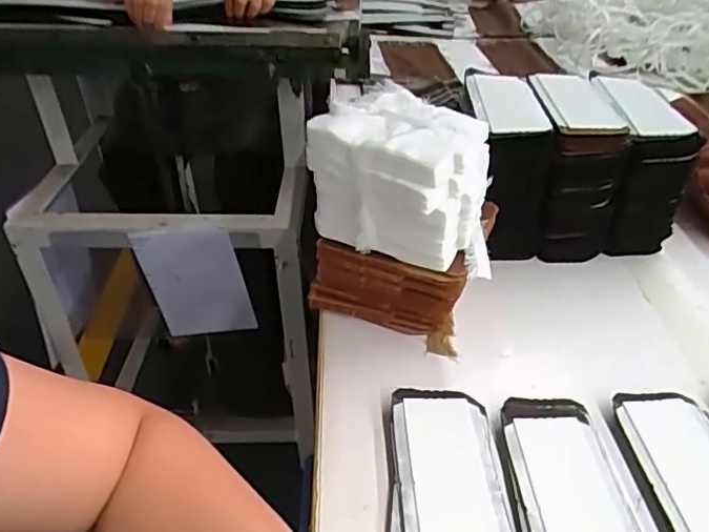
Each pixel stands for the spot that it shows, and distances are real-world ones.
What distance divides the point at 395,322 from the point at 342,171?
0.529 feet

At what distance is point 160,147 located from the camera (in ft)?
3.465

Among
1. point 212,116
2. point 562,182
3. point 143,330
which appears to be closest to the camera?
point 562,182

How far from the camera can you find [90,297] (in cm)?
120.0

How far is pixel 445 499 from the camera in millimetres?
408

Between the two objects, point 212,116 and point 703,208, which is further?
point 212,116

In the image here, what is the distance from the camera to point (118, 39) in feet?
2.711

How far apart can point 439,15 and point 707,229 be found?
0.809 metres

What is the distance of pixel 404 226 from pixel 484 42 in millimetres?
915

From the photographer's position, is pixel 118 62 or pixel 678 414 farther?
pixel 118 62

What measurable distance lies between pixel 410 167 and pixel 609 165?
0.259 metres

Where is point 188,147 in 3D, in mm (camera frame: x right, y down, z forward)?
(-336, -240, 1240)

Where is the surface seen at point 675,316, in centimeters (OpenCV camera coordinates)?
(32.1, 5.1, 57.3)

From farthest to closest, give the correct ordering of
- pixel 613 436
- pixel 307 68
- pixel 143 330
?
pixel 143 330 → pixel 307 68 → pixel 613 436

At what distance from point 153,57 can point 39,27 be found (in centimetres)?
19.6

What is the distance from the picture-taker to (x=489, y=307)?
1.936 ft

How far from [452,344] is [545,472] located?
149 millimetres

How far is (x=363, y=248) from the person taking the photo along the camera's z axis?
0.503 metres

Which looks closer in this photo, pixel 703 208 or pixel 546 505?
pixel 546 505

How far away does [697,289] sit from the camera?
60.8cm

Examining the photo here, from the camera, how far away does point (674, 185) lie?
0.594 meters

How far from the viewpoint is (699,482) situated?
412 millimetres

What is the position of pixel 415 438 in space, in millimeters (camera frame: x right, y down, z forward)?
(46, 131, 448)
